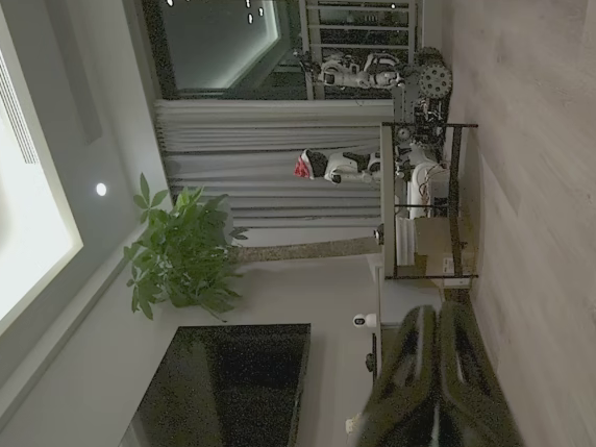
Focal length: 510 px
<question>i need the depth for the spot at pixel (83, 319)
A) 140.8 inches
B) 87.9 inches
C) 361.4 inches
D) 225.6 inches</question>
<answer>A) 140.8 inches</answer>
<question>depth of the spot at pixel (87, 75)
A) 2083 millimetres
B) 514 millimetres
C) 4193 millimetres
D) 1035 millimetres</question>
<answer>C) 4193 millimetres</answer>
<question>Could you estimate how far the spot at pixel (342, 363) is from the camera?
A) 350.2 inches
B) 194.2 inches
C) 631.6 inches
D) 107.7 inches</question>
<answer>D) 107.7 inches</answer>
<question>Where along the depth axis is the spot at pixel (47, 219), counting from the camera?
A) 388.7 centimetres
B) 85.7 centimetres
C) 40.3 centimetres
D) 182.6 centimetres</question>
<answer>A) 388.7 centimetres</answer>
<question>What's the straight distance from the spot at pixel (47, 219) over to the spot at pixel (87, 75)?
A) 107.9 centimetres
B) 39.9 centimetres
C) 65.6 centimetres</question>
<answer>A) 107.9 centimetres</answer>
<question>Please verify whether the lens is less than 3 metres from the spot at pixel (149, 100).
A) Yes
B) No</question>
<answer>B) No</answer>
